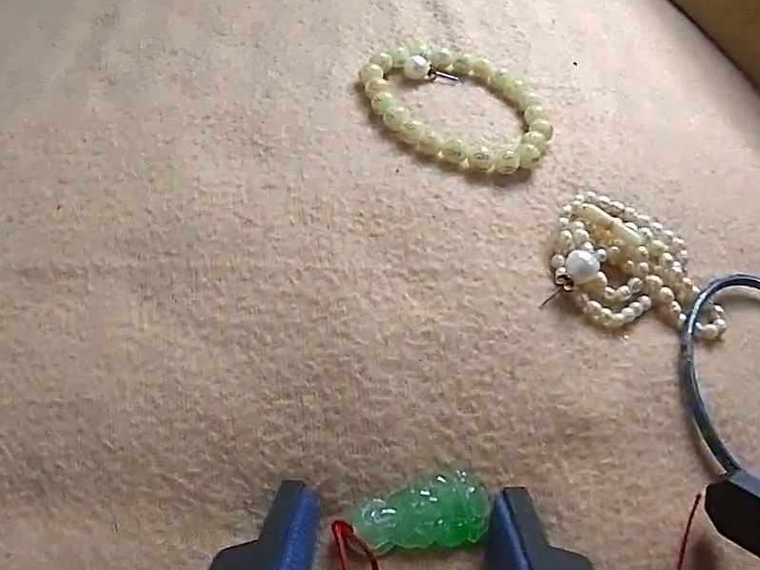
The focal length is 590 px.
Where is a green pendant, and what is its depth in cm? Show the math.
Location: (420, 513)
Opposite edges: (411, 482), (424, 551)
Apparent size = √((424 − 411)² + (551 − 482)²) = 70 px
Actual size ≈ 1.5 cm
Depth = focal length × actual size / apparent size = 590 × 1.5 / 70 = 12.6 cm
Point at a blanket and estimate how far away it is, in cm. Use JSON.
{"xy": [13, 285], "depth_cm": 12.8}
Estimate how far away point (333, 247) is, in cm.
14.7
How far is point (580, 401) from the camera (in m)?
0.139
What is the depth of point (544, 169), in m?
0.172
